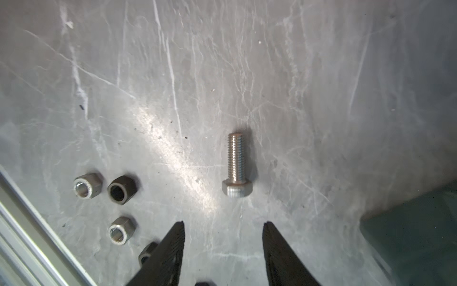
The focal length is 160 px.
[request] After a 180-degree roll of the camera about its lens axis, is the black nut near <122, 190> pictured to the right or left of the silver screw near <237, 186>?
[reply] Right
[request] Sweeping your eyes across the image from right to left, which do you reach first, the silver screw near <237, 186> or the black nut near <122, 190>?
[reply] The silver screw
